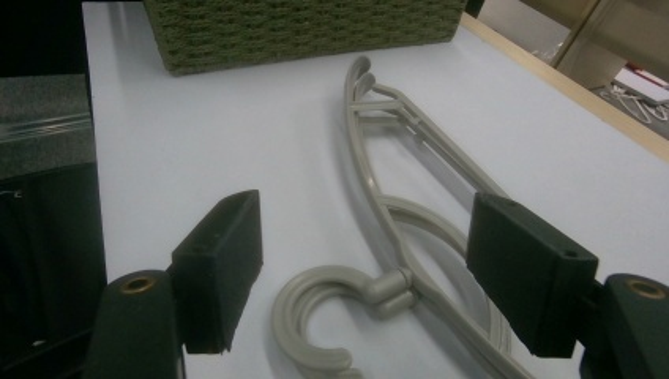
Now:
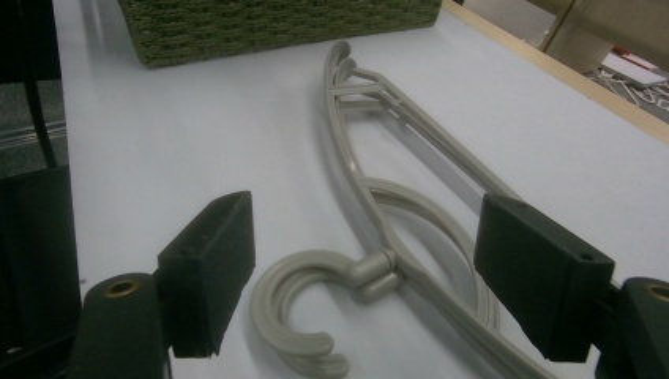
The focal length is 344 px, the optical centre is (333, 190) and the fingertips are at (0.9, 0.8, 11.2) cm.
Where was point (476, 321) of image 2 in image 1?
[486, 341]
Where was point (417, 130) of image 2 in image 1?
[433, 147]
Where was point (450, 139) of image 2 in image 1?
[466, 159]
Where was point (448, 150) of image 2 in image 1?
[464, 170]
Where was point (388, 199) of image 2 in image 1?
[405, 218]
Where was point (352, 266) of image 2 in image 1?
[370, 283]
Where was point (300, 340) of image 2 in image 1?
[319, 354]
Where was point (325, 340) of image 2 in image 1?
[344, 356]
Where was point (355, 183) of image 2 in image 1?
[373, 200]
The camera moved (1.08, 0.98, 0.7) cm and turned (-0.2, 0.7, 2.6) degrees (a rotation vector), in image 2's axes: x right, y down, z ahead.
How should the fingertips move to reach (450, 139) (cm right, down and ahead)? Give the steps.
In image 1: (466, 159)
Lens distortion: small
Corrected for the turn = (466, 159) rotated by (0.2, -0.7, -2.6) degrees = (460, 152)
Parallax in y = 152 - 139 = 13 px
Pixels from centre = 152 - 190 = -38 px
Depth = (focal length · move down - pixels from centre · move ahead) / parallax = (344 · 0.98 - (-38) · 0.7) / 13 = (337.12 - (-26.6)) / 13 = 363.72 / 13 = 28.0 cm
Right of the camera = (x - centre x) · depth / focal length = (450 - 333) · 28.0 / 344 = 9.5 cm
Down from the camera = (y - centre y) · depth / focal length = (139 - 190) · 28.0 / 344 = -4.2 cm
Offset = (right, down, depth) - fingertips = (9.5, -4.2, 28.0) - (0.9, 0.8, 11.2) = (8.6, -5.0, 16.8) cm
Between the fingers? no
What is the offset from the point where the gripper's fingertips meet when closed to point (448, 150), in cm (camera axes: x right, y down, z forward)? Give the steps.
In image 1: (464, 170)
Lens distortion: small
Corrected for the turn = (464, 170) rotated by (0.2, -0.7, -2.6) degrees = (458, 163)
Parallax in y = 163 - 150 = 13 px
Pixels from centre = 163 - 190 = -27 px
Depth = (focal length · move down - pixels from centre · move ahead) / parallax = (344 · 0.98 - (-27) · 0.7) / 13 = (337.12 - (-18.9)) / 13 = 356.02 / 13 = 27.4 cm
Right of the camera = (x - centre x) · depth / focal length = (448 - 333) · 27.4 / 344 = 9.2 cm
Down from the camera = (y - centre y) · depth / focal length = (150 - 190) · 27.4 / 344 = -3.2 cm
Offset = (right, down, depth) - fingertips = (9.2, -3.2, 27.4) - (0.9, 0.8, 11.2) = (8.3, -4.0, 16.2) cm
Between the fingers? no
